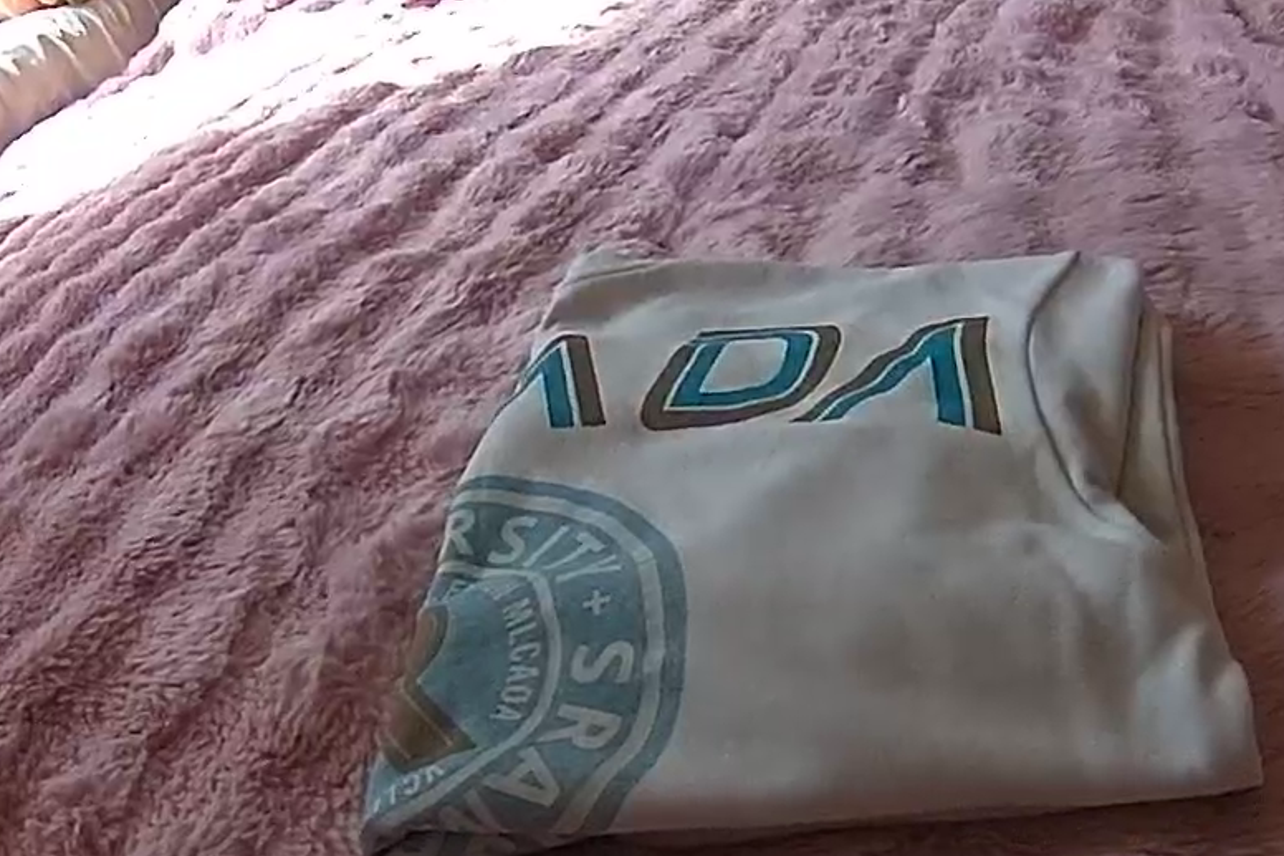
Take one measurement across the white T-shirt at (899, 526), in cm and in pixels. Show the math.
Actual size ≈ 25.6 cm
Edges: (436, 566), (1191, 502)
Size in the image = sqrt((1191 - 436)^2 + (566 - 502)^2) = 758 px
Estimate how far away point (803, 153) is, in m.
0.724
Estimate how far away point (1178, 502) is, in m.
0.392
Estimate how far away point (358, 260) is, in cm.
71.2
